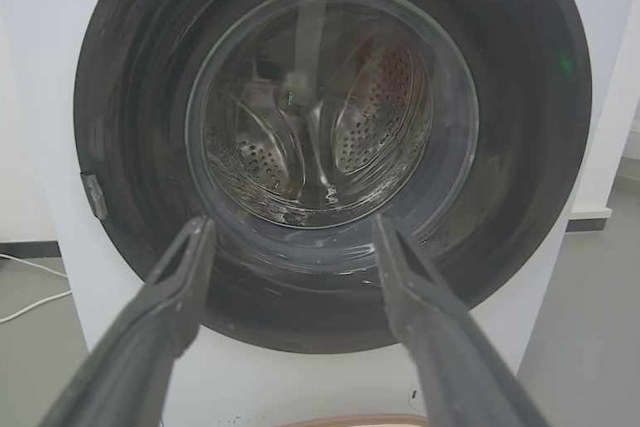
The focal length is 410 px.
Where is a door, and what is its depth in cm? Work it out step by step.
Pixel: (131, 123)
Endpoints: (74, 135), (587, 135)
Size in pixels = 587 − 74 = 513 px
Physical size ≈ 48.5 cm
Depth = focal length × physical size / size in pixels = 410 × 48.5 / 513 = 38.8 cm
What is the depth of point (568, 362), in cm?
77.3
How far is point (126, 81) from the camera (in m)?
0.359
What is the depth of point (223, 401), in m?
0.573
